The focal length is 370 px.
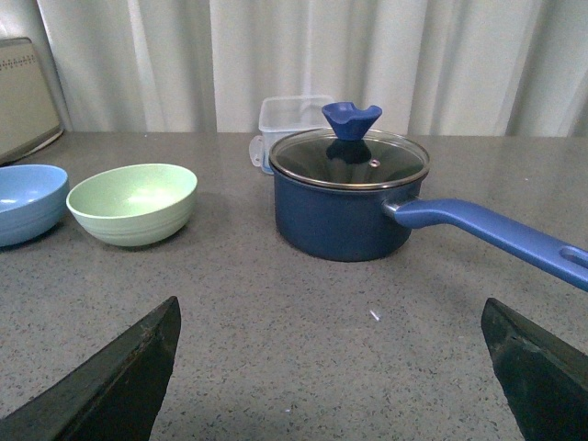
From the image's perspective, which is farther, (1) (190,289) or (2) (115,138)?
(2) (115,138)

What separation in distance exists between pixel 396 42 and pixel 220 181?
409mm

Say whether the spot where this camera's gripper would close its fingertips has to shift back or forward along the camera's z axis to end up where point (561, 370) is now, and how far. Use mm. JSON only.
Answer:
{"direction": "back", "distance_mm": 27}

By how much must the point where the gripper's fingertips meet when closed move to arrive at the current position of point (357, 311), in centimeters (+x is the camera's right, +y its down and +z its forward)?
(4.7, 5.3, 21.5)

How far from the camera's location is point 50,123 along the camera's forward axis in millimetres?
706

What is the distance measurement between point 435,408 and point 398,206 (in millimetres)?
163

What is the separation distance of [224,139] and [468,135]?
1.603ft

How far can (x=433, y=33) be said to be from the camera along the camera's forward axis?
66.8 cm

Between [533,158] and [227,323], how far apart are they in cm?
61.1

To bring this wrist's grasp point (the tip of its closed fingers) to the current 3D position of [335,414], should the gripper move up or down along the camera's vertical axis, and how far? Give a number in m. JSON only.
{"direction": "down", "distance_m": 0.101}

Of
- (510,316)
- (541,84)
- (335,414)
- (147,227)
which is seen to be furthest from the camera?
(541,84)

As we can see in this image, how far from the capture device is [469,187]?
0.534 m

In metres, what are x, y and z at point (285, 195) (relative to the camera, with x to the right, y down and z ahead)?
(-0.009, -0.030, 0.371)

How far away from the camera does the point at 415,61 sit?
0.680 meters

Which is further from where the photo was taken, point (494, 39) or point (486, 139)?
point (486, 139)

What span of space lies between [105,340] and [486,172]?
0.573 meters

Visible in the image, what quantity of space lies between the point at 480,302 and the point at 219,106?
60.4 cm

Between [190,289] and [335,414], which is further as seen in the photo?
[190,289]

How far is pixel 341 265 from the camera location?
1.225 feet

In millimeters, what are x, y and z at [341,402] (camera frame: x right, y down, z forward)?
(31, 119, 243)

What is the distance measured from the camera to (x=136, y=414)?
0.078m

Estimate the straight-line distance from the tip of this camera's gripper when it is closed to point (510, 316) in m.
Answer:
0.047

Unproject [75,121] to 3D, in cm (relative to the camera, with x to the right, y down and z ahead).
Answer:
(-45.5, -21.5, 75.5)

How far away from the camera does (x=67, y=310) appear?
0.318 metres

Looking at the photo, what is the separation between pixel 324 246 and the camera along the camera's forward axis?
14.55 inches

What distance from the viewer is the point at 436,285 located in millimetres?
345

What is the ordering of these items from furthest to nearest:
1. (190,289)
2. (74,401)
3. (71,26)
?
(71,26)
(190,289)
(74,401)
